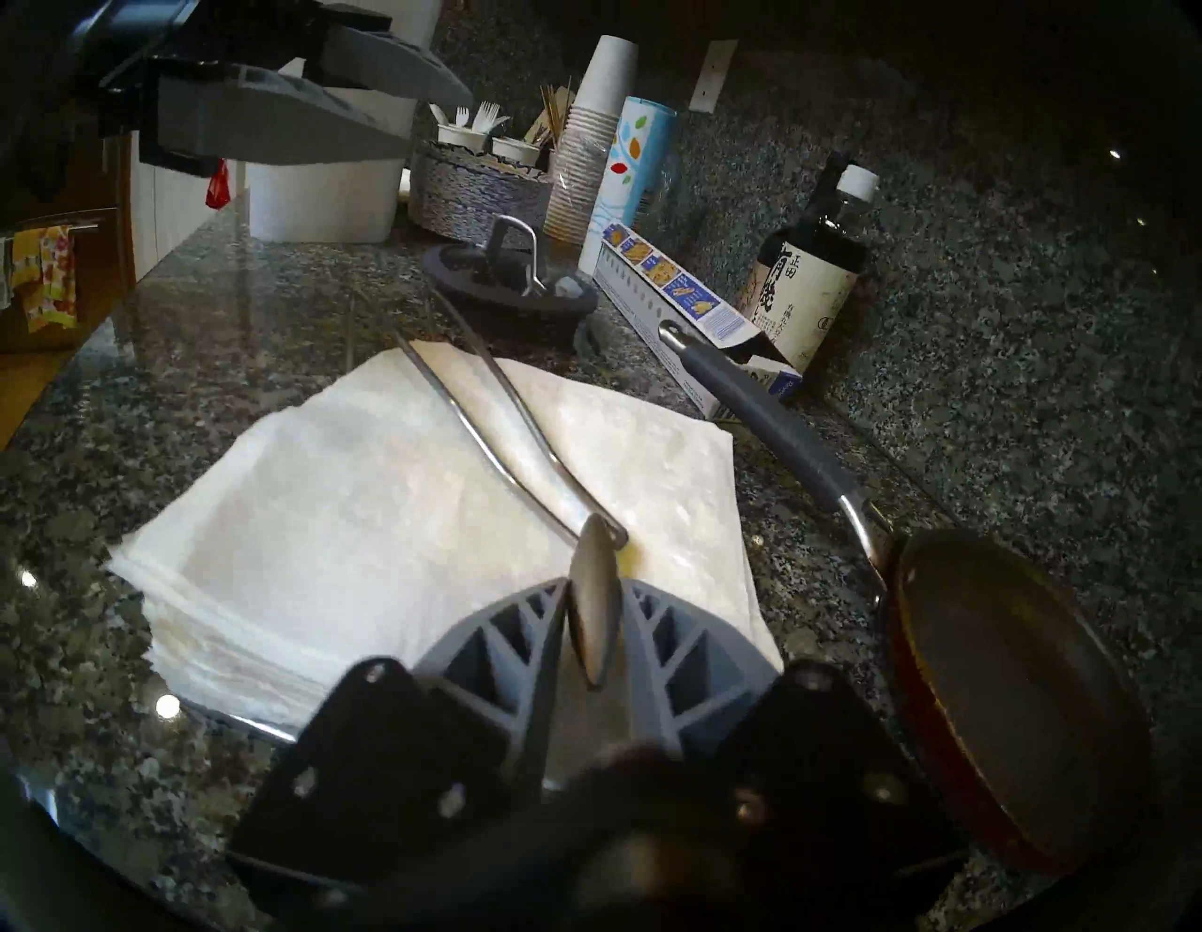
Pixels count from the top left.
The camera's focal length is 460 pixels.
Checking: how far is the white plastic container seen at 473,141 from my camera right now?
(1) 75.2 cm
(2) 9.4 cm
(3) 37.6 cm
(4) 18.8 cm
1

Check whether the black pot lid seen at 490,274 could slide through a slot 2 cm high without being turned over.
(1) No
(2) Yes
1

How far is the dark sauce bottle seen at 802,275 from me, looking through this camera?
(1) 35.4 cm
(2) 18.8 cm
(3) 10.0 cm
1

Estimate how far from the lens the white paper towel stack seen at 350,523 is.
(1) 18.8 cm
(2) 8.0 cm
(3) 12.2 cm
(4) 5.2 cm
3

